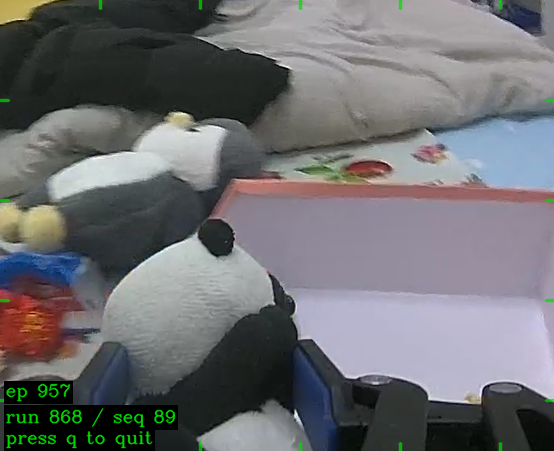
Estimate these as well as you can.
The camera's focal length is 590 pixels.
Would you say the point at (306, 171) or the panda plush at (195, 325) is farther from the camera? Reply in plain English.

The point at (306, 171) is the more distant one.

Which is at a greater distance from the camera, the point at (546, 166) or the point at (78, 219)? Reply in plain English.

That's the point at (546, 166).

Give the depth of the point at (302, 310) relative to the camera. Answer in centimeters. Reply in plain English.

Somewhere near 57.0 centimetres.

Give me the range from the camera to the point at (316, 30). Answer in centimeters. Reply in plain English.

It's 109.5 centimetres away.

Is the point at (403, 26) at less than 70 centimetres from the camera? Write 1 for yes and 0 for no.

0

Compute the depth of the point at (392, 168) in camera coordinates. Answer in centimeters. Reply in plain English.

Depth: 82.0 centimetres.

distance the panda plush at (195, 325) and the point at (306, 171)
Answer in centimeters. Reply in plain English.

Approximately 69.3 centimetres.

